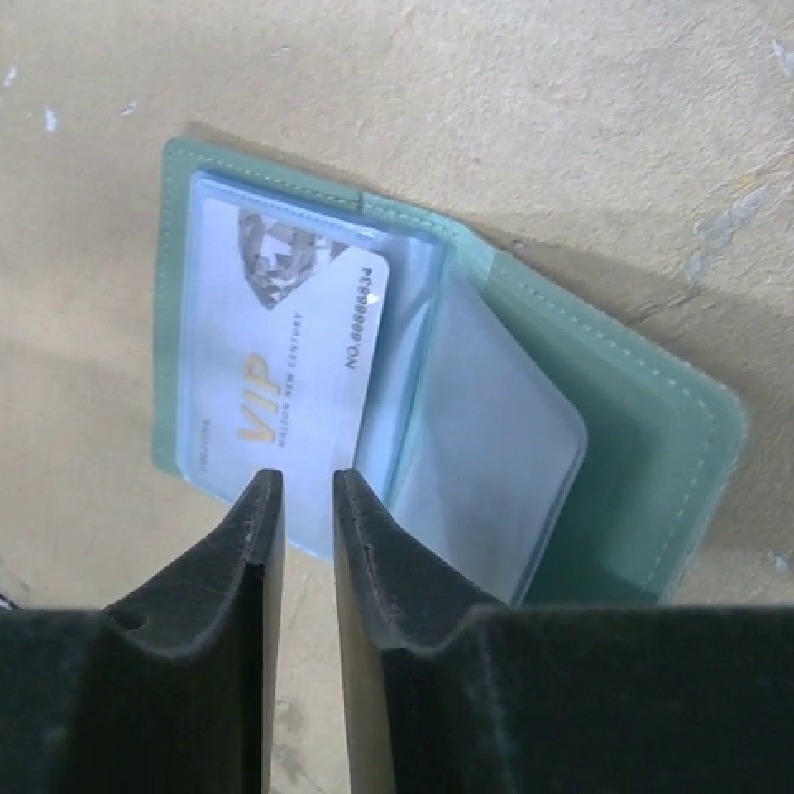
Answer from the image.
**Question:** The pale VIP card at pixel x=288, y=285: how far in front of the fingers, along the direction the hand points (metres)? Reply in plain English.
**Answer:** The approach-axis offset between the TCP and the pale VIP card at pixel x=288, y=285 is 0.049 m.

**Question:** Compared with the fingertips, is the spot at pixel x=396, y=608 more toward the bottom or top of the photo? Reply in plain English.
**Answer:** The spot at pixel x=396, y=608 is nearer the bottom of the photo than the fingertips.

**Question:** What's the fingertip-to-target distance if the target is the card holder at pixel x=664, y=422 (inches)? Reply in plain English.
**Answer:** Right now, the card holder at pixel x=664, y=422 is 2.8 in from the gripper tips.

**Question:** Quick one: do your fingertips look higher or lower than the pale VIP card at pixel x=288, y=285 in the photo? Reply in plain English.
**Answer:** The fingertips are lower in the photo.

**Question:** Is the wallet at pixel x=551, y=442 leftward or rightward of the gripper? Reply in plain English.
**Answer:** From the hand's current position, the wallet at pixel x=551, y=442 is to the right.

